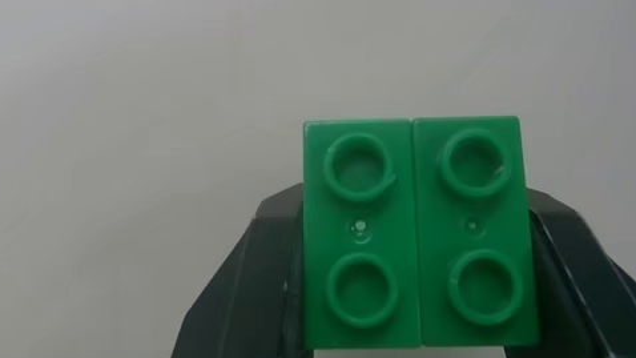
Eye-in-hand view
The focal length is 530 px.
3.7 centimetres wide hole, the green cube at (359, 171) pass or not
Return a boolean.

true

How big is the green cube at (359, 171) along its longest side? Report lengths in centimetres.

3.3 centimetres

